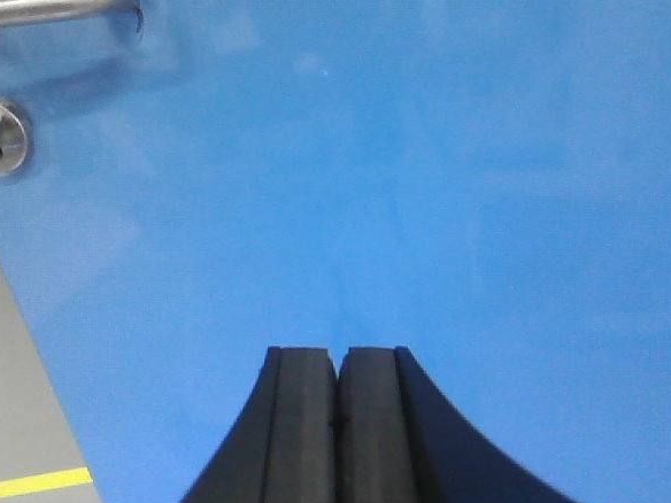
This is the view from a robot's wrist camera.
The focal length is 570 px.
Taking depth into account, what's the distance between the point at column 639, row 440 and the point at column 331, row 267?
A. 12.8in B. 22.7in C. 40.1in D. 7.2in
A. 12.8in
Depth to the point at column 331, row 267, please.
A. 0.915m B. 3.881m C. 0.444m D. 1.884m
C. 0.444m
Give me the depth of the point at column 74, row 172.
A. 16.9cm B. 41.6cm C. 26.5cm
B. 41.6cm
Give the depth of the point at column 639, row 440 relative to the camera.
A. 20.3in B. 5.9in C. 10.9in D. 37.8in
A. 20.3in
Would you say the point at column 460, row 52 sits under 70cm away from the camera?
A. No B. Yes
B. Yes
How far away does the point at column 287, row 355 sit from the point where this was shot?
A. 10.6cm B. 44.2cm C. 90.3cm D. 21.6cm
A. 10.6cm
